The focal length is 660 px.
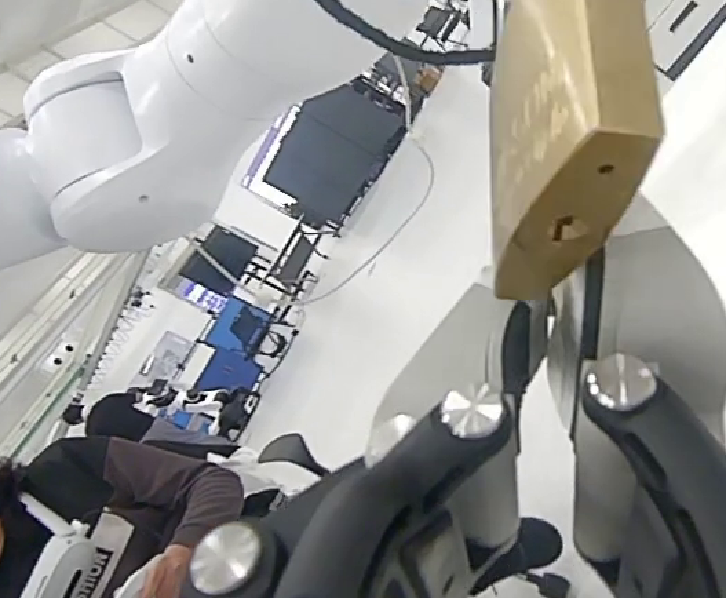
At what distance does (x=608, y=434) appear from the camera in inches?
3.20

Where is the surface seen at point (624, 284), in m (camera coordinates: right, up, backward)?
(0.038, 0.002, -0.091)

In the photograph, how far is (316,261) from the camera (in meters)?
5.42

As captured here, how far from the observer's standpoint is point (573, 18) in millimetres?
60

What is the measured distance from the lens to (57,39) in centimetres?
588.4

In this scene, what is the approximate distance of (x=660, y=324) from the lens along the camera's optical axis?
0.09 m

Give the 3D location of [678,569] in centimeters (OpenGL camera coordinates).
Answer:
(3.5, -3.1, -7.2)

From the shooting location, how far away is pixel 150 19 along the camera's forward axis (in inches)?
244.05

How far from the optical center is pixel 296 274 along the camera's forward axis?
5.34 meters

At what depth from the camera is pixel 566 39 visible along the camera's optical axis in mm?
61

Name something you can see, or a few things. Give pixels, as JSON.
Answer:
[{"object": "lock", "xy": [575, 83]}]
